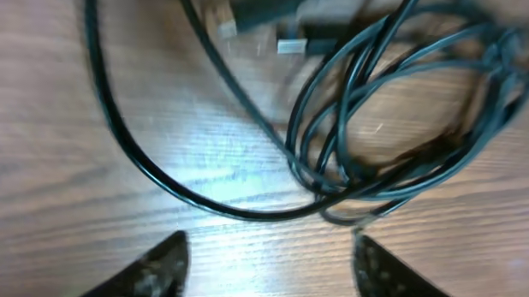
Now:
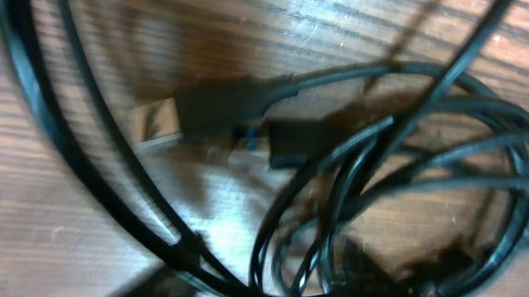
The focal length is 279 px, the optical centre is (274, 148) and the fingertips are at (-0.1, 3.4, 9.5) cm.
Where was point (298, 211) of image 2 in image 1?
[321, 98]
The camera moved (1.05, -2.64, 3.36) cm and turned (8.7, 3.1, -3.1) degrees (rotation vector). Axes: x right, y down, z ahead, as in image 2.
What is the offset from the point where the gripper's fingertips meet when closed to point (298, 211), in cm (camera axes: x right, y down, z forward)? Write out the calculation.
In image 1: (321, 98)
Lens distortion: small
Corrected for the turn = (321, 98) rotated by (-8.7, -3.1, 3.1) degrees = (306, 143)
Parallax in y = 143 - 211 = -68 px
Pixels from centre = 143 - 148 = -5 px
Depth = (focal length * move down - pixels from centre * move ahead) / parallax = (279 * (-2.64) - (-5) * 3.36) / (-68) = (-736.56 - (-16.8)) / (-68) = -719.76 / (-68) = 10.6 cm
Right of the camera = (x - centre x) * depth / focal length = (298 - 274) * 10.6 / 279 = 0.9 cm
Down from the camera = (y - centre y) * depth / focal length = (211 - 148) * 10.6 / 279 = 2.4 cm
Offset = (right, down, depth) - fingertips = (0.9, 2.4, 10.6) - (-0.1, 3.4, 9.5) = (1.0, -1.0, 1.1) cm
If I closed now, would that point be between the fingertips? maybe
